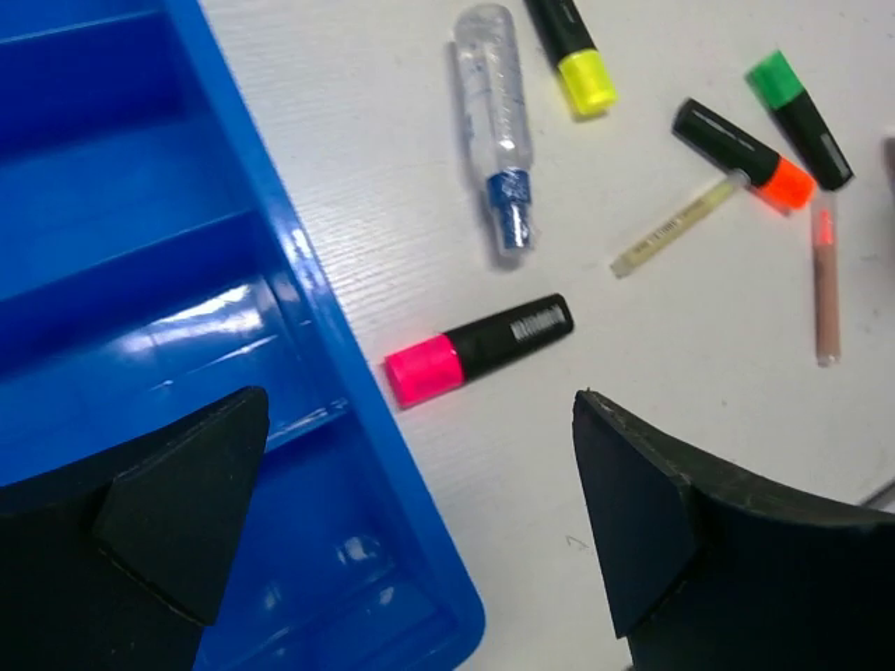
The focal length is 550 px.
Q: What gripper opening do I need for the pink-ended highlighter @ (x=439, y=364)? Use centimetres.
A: 2.6
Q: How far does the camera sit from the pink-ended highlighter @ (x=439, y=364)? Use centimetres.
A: 26.5
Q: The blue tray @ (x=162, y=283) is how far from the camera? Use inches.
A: 8.9
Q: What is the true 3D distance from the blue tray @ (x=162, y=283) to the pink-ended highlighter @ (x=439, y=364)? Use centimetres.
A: 12.6
